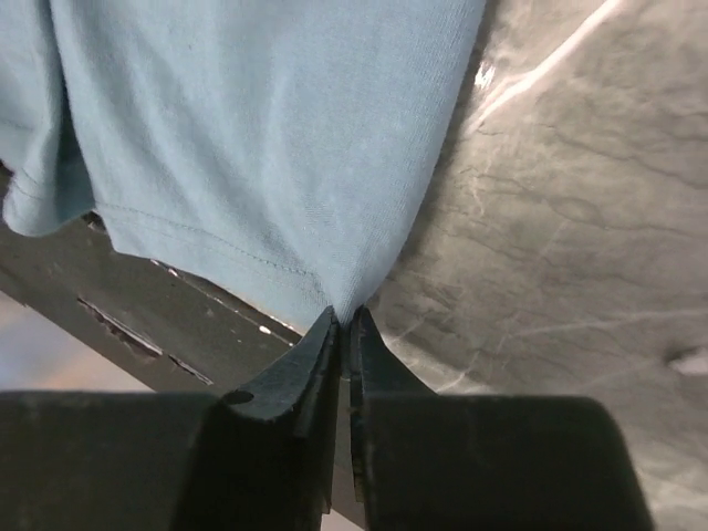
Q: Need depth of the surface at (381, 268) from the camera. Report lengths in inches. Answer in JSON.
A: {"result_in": 5.1}
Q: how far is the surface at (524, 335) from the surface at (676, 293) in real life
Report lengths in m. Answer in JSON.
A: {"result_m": 0.040}
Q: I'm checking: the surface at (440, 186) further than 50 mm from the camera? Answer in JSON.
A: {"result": true}
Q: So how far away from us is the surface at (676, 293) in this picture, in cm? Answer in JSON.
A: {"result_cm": 10.1}
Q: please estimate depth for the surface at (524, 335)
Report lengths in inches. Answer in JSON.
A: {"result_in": 5.0}
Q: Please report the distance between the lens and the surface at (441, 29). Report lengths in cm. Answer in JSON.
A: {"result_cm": 9.1}
